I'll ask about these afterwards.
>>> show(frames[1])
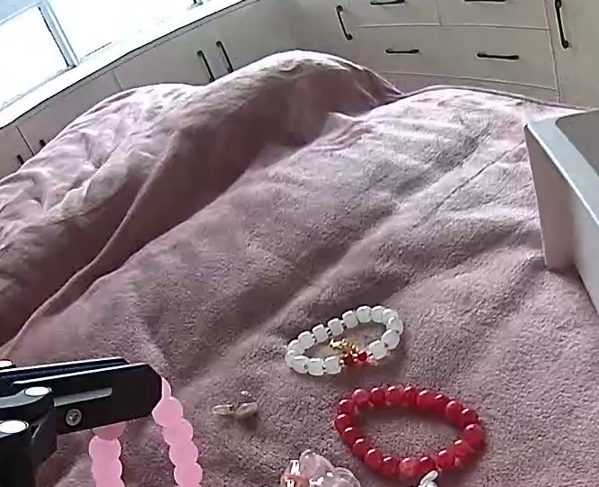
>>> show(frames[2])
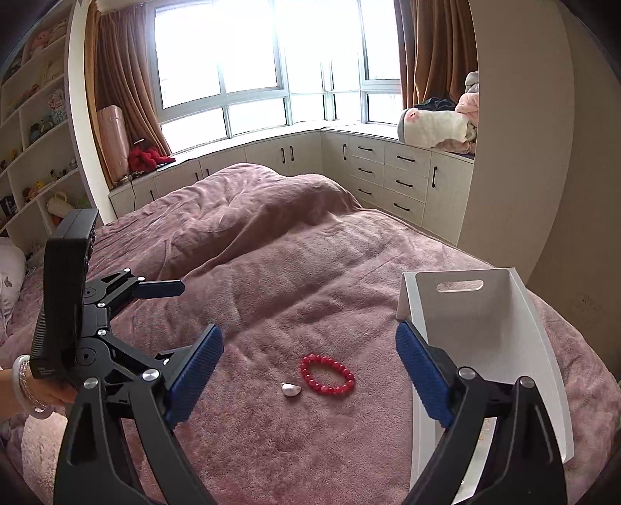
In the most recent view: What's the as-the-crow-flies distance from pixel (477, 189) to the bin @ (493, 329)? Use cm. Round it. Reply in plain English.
Pixel (477, 189) and the bin @ (493, 329) sit about 69 centimetres from each other.
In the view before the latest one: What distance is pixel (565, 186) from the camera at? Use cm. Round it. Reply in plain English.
Judging by eye, pixel (565, 186) is 28 centimetres from the camera.
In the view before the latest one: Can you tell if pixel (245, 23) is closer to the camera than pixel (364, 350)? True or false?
false
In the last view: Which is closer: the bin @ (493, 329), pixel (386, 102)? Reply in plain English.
Of the bin @ (493, 329) and pixel (386, 102), the camera is closer to the bin @ (493, 329).
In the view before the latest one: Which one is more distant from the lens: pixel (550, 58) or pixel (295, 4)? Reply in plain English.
In terms of distance to the camera, between pixel (550, 58) and pixel (295, 4) the larger belongs to pixel (295, 4).
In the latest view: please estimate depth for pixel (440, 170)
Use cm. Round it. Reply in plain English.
The camera sees pixel (440, 170) at a depth of 114 centimetres.
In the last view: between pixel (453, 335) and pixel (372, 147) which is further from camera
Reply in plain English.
Between pixel (453, 335) and pixel (372, 147), the object deeper in the scene is pixel (372, 147).
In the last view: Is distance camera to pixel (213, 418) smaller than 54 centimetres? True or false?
true
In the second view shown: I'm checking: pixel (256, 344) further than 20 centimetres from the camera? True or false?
true
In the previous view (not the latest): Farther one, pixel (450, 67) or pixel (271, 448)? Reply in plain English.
Between pixel (450, 67) and pixel (271, 448), the one lying at greater depth is pixel (450, 67).
